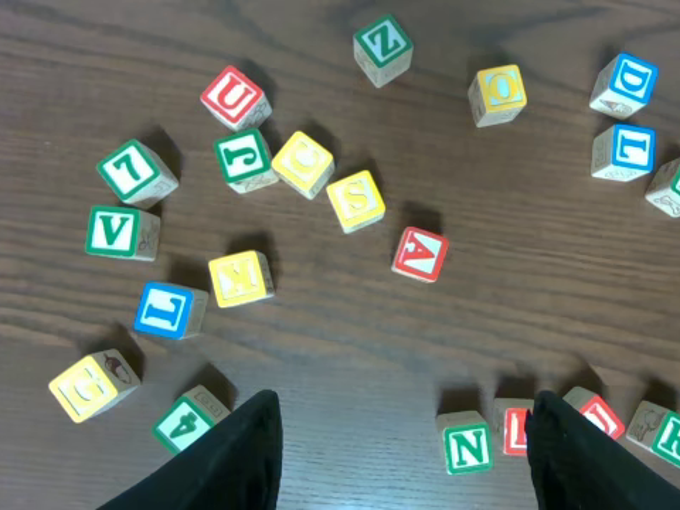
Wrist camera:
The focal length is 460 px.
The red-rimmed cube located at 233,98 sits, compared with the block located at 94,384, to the right in the photo.
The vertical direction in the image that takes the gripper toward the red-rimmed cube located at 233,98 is up.
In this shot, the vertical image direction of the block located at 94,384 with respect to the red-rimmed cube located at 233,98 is down.
